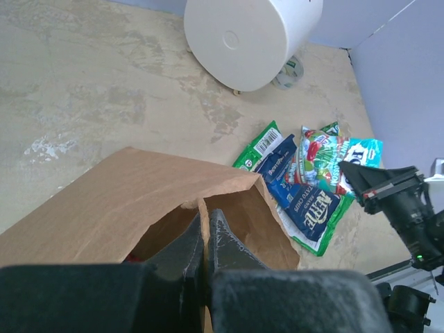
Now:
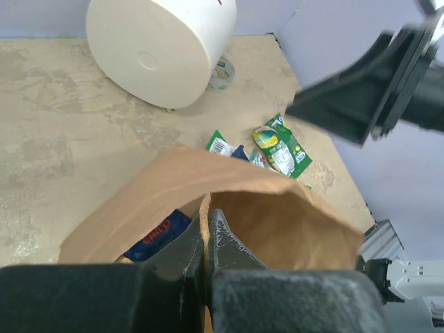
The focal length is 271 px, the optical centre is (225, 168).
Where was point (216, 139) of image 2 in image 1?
[272, 128]
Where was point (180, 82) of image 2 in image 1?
[254, 65]
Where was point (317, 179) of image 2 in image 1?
hidden
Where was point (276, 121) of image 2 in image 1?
[332, 129]
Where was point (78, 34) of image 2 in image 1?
[174, 11]
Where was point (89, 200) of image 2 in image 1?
[149, 149]
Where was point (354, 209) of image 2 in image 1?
[391, 236]
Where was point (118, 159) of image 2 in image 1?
[181, 123]
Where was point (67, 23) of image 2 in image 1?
[169, 0]
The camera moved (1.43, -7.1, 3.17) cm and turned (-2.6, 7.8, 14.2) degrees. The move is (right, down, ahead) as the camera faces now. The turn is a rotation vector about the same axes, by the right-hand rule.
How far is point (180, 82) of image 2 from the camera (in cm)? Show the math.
Match in image 1: (254, 65)
Lens distortion: small
With the camera's turn undone = (254, 65) rotated by (2.6, -7.8, -14.2) degrees = (189, 51)
Parallax in y = 51 - 82 = -31 px
Pixels from centre = 51 - 168 = -117 px
Depth = (focal length · move down - pixels from centre · move ahead) / parallax = (271 · (-7.1) - (-117) · 3.17) / (-31) = (-1924.1 - (-370.89)) / (-31) = -1553.21 / (-31) = 50.1 cm
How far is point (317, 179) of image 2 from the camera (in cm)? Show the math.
Match in image 1: hidden, so can't triangulate
Depth ≈ 77.2 cm
